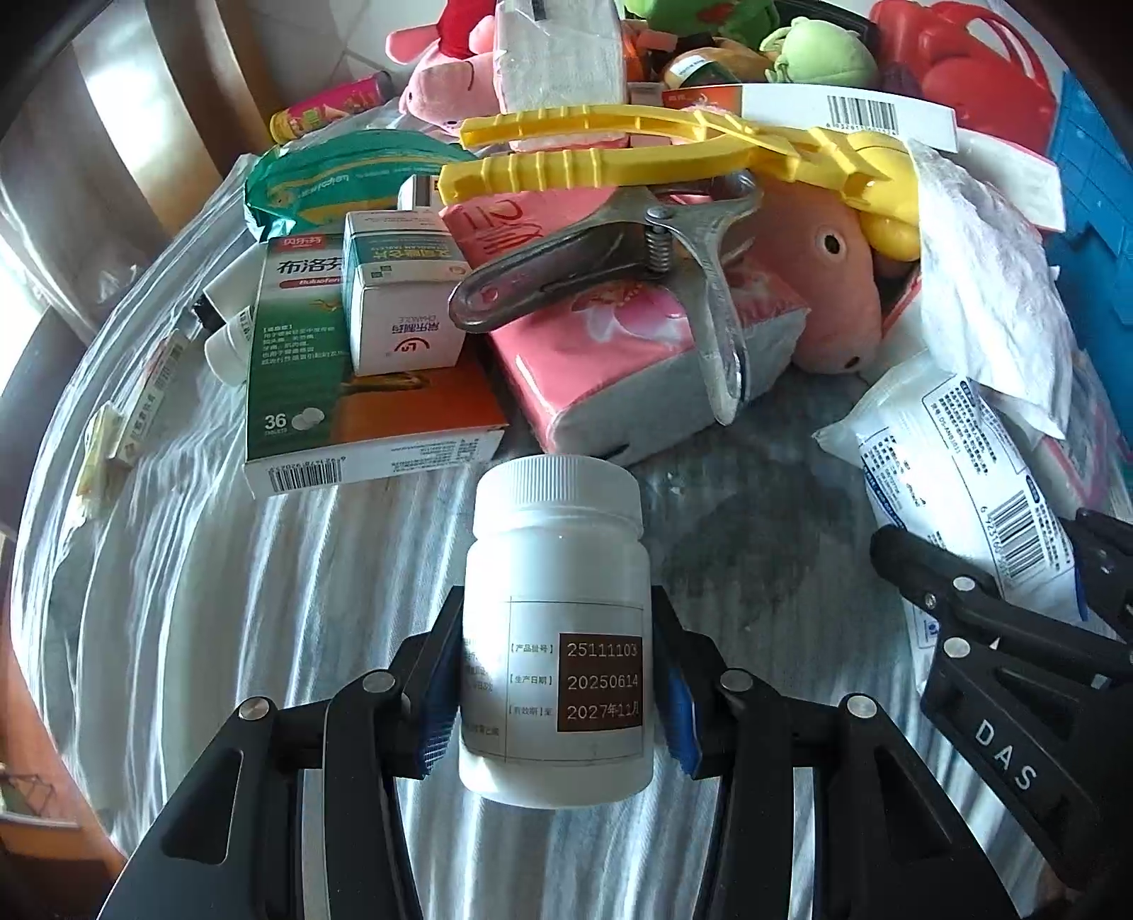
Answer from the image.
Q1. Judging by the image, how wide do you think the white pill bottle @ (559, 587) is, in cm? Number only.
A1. 4.1

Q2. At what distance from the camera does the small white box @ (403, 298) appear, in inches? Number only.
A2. 4.4

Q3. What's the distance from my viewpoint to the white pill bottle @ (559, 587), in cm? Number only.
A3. 8.5

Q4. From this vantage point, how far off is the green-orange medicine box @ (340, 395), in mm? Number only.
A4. 122

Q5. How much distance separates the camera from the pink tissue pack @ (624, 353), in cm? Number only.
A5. 10.4

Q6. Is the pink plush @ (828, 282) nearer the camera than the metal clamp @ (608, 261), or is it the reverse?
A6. metal clamp

